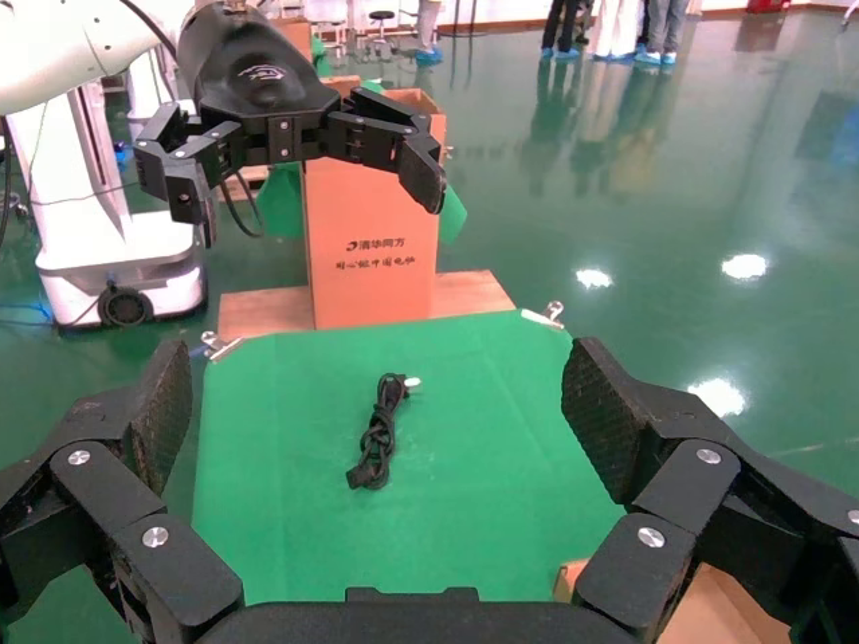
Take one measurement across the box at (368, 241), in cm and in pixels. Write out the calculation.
Physical size ≈ 38.6 cm
Edge pixels: (307, 244), (437, 238)
Size in the image = sqrt((437 - 307)^2 + (244 - 238)^2) = 130 px
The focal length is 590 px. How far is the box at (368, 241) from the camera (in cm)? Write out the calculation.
Depth = focal length * physical size / size in the image = 590 * 38.6 / 130 = 175.2 cm
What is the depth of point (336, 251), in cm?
172.9
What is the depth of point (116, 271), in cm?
208.6
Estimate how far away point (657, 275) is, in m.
2.19
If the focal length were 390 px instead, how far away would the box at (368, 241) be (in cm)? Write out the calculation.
Depth = focal length * physical size / size in the image = 390 * 38.6 / 130 = 115.8 cm
